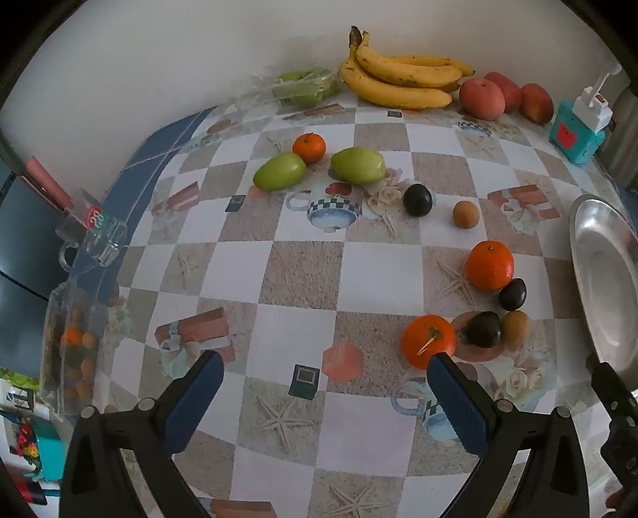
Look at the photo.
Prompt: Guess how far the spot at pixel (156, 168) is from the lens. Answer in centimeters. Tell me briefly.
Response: 36.2 cm or so.

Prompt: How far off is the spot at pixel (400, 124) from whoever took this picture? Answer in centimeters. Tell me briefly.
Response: It's roughly 26.2 cm from the lens.

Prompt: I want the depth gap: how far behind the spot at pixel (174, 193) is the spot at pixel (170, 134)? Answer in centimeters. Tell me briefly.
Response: 12.5 cm more distance.

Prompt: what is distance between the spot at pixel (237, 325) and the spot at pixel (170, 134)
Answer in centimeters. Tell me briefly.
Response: About 53.3 cm.

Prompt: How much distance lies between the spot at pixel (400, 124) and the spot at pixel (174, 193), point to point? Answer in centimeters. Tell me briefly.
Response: Roughly 33.0 cm in a straight line.

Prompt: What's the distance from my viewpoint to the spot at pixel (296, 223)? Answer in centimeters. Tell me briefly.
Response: The camera is 23.0 cm from the spot at pixel (296, 223).

